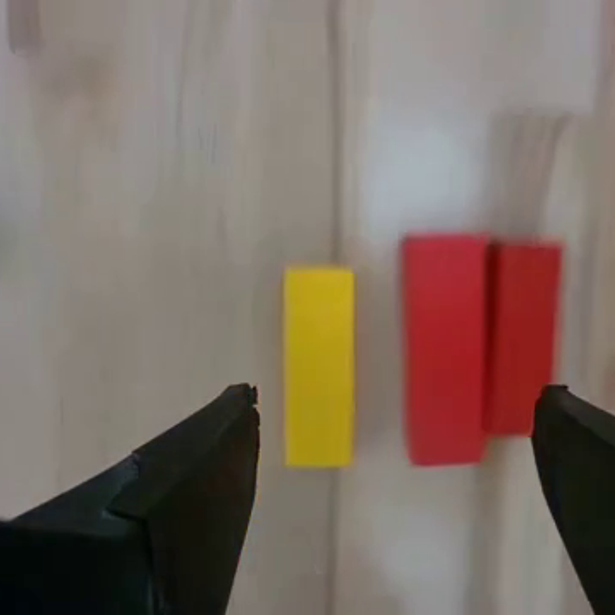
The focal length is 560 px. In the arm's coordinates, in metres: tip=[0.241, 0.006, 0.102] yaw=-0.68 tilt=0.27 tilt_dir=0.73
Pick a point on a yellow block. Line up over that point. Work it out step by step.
Yellow block: at (318, 289)
Going straight down, the gripper lands at: (363, 338)
Gap right in the image ≈ -0.016 m
Gap up in the image ≈ 0.020 m
Image right, in the arm's axes = (cos(yaw), sin(yaw)) = (cos(-0.68), sin(-0.68)) = (0.778, -0.629)
Image up, in the arm's axes = (-sin(yaw), cos(yaw)) = (0.629, 0.778)
Move = gap right × image right + gap up × image up = -0.016 × (0.778, -0.629) + 0.020 × (0.629, 0.778) = (0.000, 0.026) m
Goal = tip + move = (0.241, 0.006) + (0.000, 0.026) = (0.241, 0.032) m
Length of the move = √(0.000² + 0.026²) = 0.026 m
Already lined up (within 0.02 m)? 0.026 ≥ 0.02, so no
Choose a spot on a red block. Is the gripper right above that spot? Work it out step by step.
Red block: at (443, 263)
Going straight down, the gripper lands at: (363, 338)
Gap right in the image ≈ 0.029 m
Gap up in the image ≈ 0.029 m
Image right, in the arm's axes = (cos(yaw), sin(yaw)) = (cos(-0.68), sin(-0.68)) = (0.778, -0.629)
Image up, in the arm's axes = (-sin(yaw), cos(yaw)) = (0.629, 0.778)
Move = gap right × image right + gap up × image up = 0.029 × (0.778, -0.629) + 0.029 × (0.629, 0.778) = (0.041, 0.004) m
Goal = tip + move = (0.241, 0.006) + (0.041, 0.004) = (0.282, 0.010) m
Length of the move = √(0.041² + 0.004²) = 0.041 m
Lined up (within 0.02 m)? 0.041 ≥ 0.02, so no
